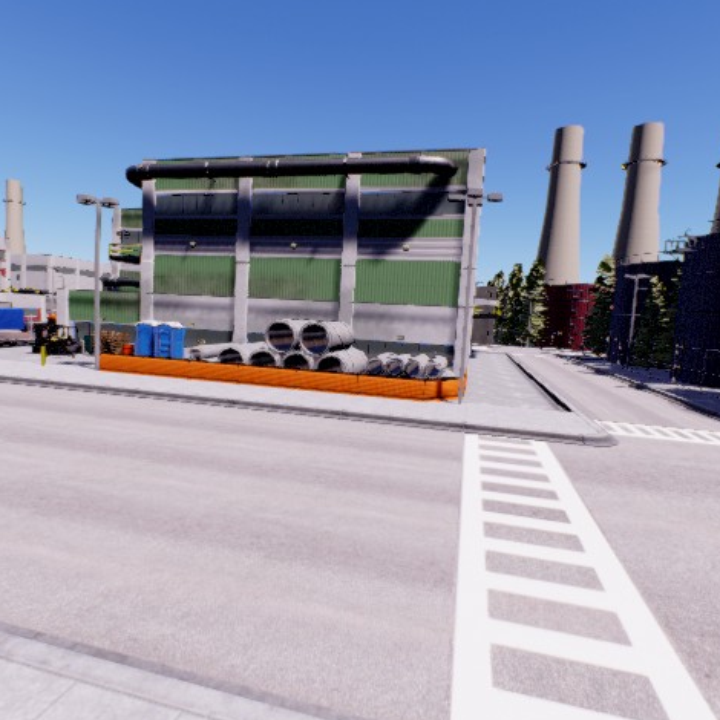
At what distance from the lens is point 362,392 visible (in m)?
24.8

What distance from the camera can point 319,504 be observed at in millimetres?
10970

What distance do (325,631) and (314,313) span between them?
29104 millimetres

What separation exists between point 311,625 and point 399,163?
2927 cm

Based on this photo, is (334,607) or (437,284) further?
(437,284)

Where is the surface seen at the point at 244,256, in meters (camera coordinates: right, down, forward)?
(-8.50, -7.54, 35.30)

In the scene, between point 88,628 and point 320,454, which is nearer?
point 88,628

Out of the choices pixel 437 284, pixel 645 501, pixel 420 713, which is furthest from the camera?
pixel 437 284

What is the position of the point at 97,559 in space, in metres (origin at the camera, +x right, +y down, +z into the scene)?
(-4.38, 3.32, 7.95)

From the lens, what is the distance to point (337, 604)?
7.24 meters

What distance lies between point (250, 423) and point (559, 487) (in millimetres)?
10809

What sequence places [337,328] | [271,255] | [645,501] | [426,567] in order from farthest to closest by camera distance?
[271,255], [337,328], [645,501], [426,567]

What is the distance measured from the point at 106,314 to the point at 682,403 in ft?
135

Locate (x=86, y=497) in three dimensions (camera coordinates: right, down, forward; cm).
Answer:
(-601, 300, 1048)

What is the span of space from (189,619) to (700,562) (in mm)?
9156

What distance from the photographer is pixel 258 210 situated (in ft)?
115

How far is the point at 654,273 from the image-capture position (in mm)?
58317

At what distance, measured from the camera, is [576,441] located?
18468mm

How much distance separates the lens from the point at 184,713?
4.76 metres

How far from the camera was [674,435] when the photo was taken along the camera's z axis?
2105cm

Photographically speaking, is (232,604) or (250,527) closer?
(232,604)

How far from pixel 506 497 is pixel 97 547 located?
9085 mm

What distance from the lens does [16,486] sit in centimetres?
1079
